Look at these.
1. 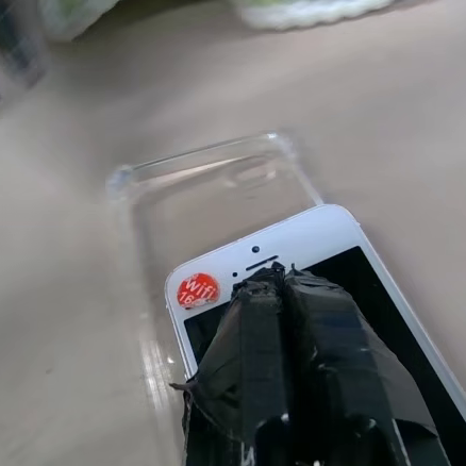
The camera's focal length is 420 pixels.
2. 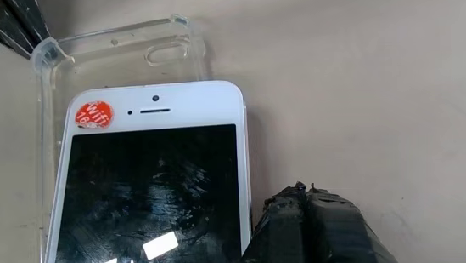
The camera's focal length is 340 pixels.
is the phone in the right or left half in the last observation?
Left.
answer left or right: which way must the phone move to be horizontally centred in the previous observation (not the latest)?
Left.
